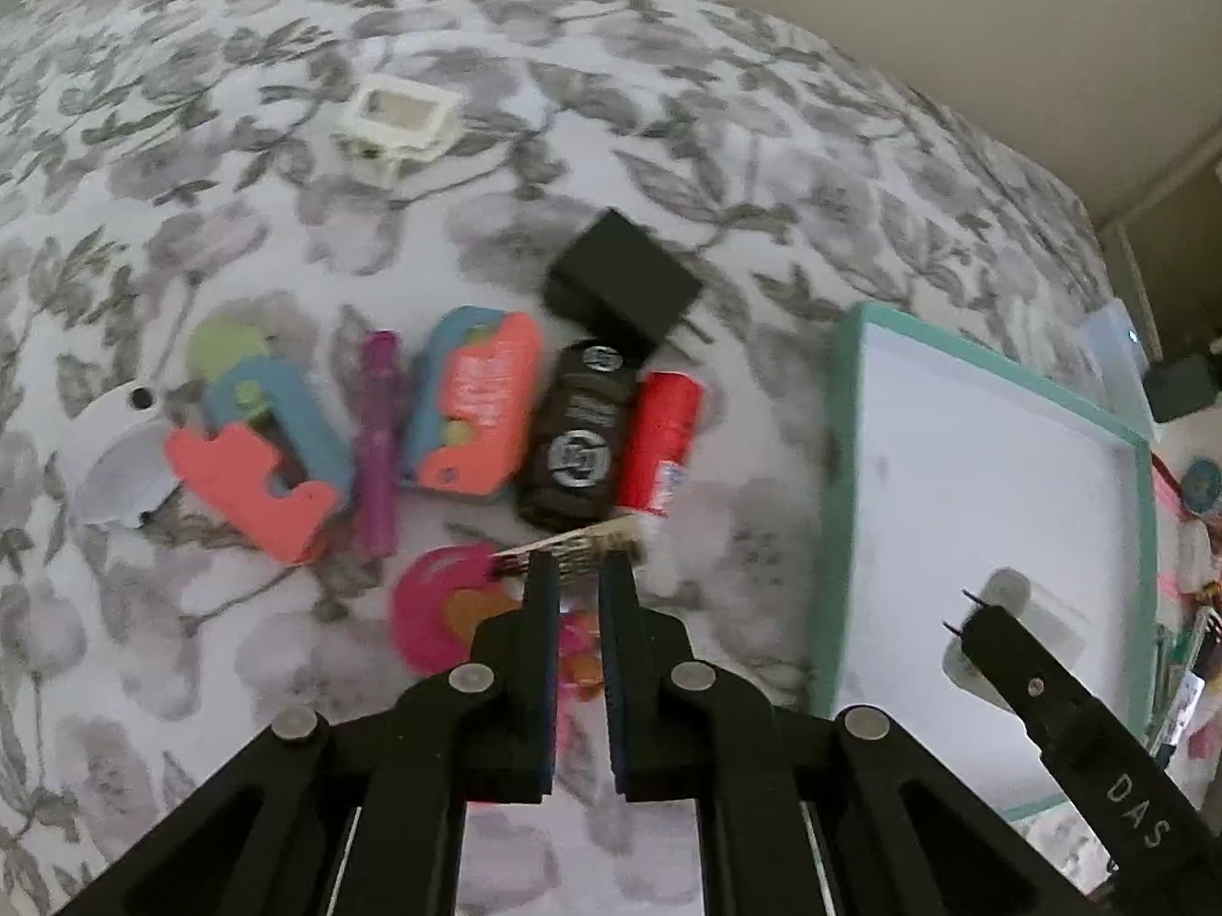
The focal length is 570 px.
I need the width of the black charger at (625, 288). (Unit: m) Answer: Approximately 0.050 metres.
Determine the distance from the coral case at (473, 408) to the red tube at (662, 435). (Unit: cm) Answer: Approximately 6.5 centimetres.
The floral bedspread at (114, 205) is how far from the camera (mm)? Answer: Approximately 211 millimetres.
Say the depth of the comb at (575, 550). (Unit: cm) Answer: Approximately 16.7 centimetres.
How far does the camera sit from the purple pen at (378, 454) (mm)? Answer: Approximately 185 millimetres.
